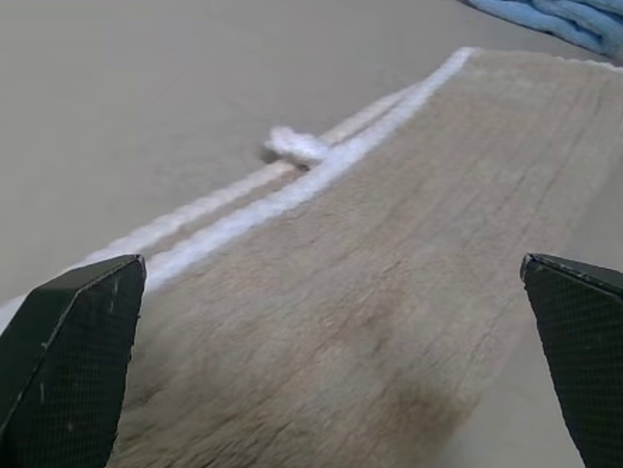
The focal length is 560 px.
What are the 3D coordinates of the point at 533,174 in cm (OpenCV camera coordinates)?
(10.5, -2.8, 26.9)

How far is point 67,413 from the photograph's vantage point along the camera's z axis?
0.221 ft

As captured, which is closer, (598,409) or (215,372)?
(598,409)

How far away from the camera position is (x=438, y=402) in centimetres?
15.8

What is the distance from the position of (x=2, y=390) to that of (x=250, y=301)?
111 millimetres

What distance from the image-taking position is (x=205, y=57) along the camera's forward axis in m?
0.312

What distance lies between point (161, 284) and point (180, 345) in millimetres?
26

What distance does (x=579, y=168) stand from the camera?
0.933ft

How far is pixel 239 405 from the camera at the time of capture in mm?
142

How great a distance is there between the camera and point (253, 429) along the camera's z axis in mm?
138

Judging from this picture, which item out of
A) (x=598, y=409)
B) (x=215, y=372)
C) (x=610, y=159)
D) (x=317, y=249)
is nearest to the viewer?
(x=598, y=409)

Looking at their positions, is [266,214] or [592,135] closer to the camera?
[266,214]

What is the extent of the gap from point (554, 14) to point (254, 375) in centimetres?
44.8

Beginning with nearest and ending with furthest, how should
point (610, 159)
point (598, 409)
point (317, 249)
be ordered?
point (598, 409) < point (317, 249) < point (610, 159)

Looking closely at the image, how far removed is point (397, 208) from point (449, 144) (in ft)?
0.226

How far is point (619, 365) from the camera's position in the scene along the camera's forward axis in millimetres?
78

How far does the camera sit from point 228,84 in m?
0.291

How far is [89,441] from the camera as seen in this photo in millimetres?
74

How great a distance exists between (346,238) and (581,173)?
147 millimetres

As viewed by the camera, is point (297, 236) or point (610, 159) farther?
point (610, 159)

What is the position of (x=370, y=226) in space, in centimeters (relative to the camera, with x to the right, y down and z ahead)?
(2.2, -0.3, 21.2)

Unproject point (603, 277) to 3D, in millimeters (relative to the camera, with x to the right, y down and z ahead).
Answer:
(45, 7, 88)

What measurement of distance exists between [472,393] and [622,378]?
0.090 metres
